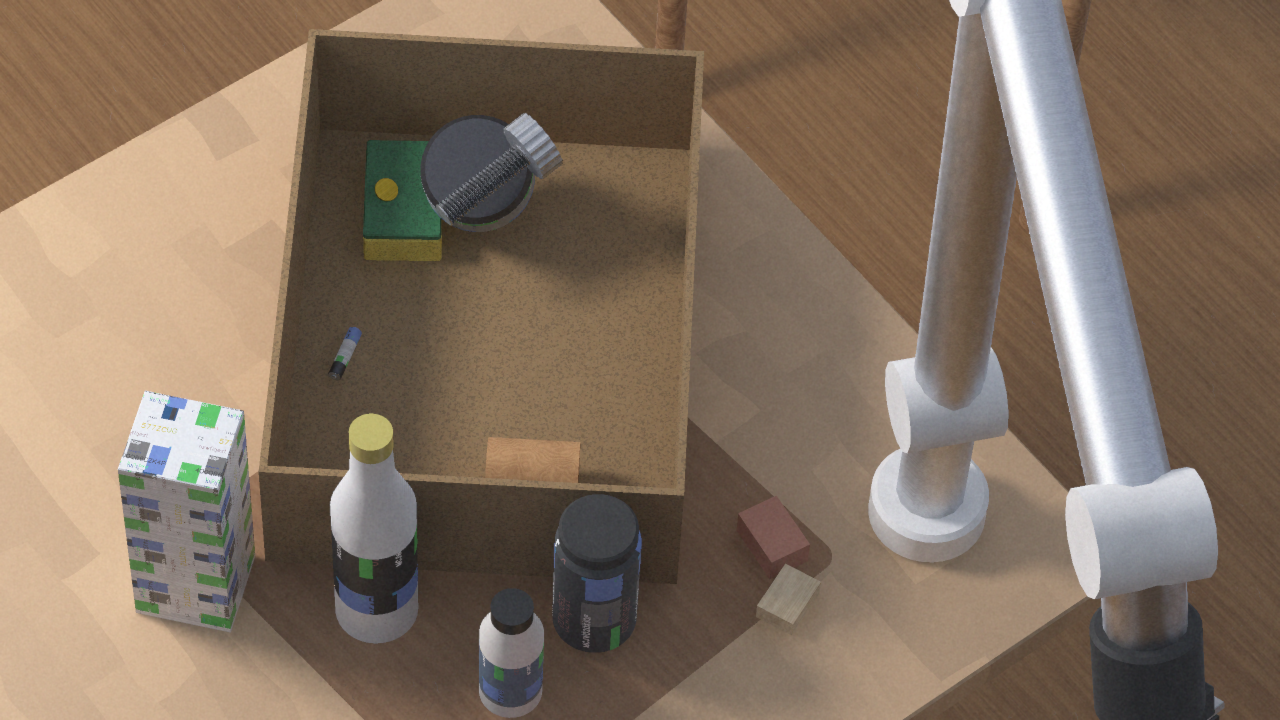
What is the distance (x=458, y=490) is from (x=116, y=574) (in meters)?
0.271

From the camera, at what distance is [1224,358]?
3.931m

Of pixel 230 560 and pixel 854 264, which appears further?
pixel 854 264

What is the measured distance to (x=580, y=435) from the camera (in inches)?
121.92

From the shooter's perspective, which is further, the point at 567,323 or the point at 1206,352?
the point at 1206,352

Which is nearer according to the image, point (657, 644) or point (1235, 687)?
point (657, 644)

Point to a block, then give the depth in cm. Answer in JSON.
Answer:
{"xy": [772, 536], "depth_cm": 302.9}

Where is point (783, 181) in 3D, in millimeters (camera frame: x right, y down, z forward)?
(139, -173, 4031)

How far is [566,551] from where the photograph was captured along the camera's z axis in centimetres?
290.0

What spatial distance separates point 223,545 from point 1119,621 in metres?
0.726

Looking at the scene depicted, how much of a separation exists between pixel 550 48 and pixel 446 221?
0.527 ft

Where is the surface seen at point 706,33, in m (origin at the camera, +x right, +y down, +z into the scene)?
(0.066, -0.324, 4.131)

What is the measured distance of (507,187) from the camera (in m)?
3.133

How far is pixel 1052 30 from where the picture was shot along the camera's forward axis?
2530 millimetres

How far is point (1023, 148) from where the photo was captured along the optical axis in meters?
2.509

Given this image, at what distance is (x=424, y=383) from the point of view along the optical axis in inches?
122.77

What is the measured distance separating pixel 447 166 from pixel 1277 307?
1124mm

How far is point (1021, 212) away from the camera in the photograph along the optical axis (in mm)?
3999

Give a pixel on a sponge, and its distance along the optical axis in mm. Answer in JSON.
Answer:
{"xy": [403, 215], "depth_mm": 3163}
